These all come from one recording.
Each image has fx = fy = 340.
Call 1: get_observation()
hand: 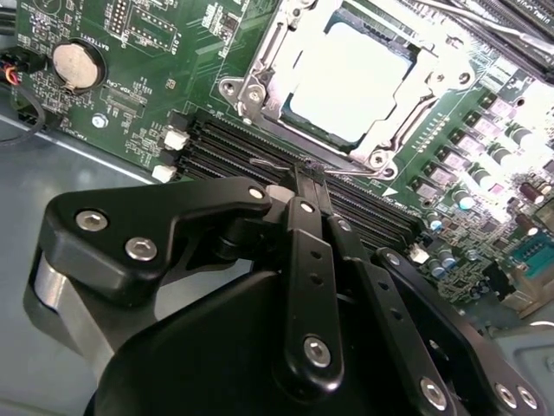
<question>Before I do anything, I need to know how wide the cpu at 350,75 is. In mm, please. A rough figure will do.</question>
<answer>43 mm</answer>
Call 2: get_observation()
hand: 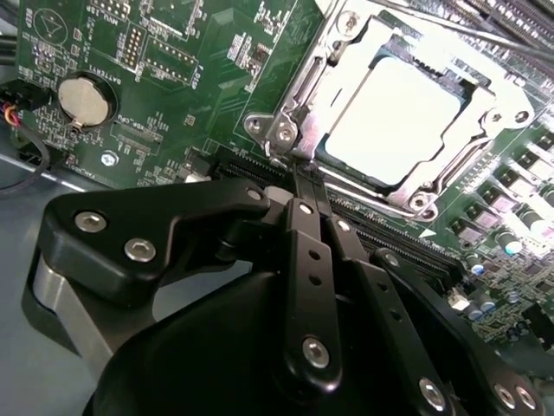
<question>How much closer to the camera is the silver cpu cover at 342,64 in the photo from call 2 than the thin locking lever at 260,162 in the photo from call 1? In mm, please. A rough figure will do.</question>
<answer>58 mm</answer>
